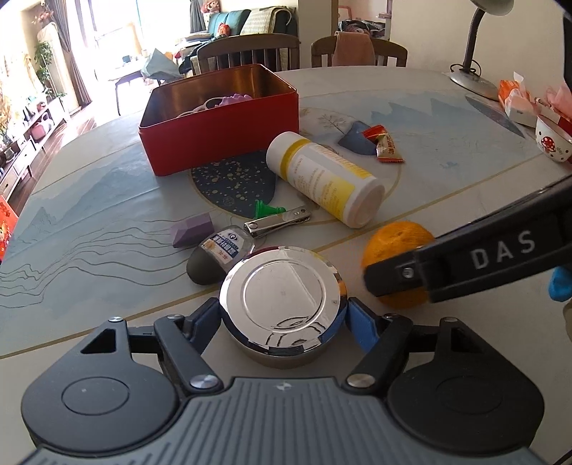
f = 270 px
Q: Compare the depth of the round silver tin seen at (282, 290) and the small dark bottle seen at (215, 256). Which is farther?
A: I think the small dark bottle.
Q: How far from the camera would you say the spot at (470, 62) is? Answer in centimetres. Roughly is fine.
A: Roughly 53 centimetres from the viewpoint.
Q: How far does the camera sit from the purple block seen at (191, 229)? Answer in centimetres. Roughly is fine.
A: It's about 21 centimetres away.
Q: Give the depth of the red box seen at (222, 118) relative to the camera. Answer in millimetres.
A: Estimated at 257 millimetres.
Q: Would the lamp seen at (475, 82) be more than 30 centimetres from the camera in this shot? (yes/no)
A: Yes
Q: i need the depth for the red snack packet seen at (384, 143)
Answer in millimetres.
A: The depth is 278 millimetres.
